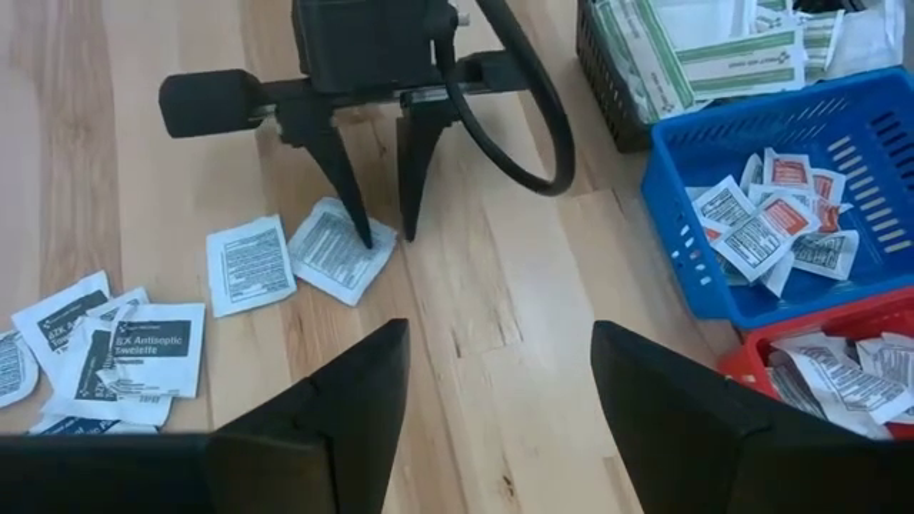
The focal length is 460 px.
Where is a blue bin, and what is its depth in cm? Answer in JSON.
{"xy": [843, 122], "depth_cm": 27.9}
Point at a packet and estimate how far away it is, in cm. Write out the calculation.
Pixel: (757, 243)
Endpoints: (751, 217), (784, 254)
Apparent size = sqrt((784 - 751)^2 + (254 - 217)^2) = 50 px
Real size ≈ 2.7 cm
Distance = focal length * real size / apparent size = 460 * 2.7 / 50 = 24.8 cm
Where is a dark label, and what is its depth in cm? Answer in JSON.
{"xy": [54, 326], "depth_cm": 25.6}
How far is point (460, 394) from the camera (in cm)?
25.4
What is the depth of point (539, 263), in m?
0.277
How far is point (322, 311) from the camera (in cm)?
26.6
